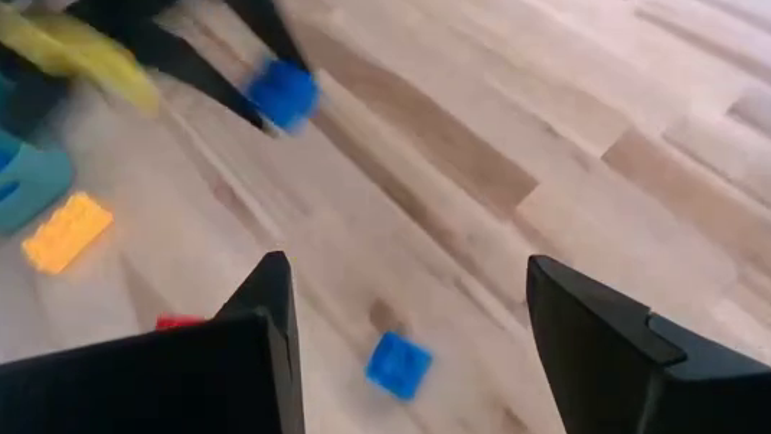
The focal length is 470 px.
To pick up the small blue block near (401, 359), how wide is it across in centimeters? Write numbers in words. four centimetres
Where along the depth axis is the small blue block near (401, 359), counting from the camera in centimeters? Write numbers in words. thirty centimetres
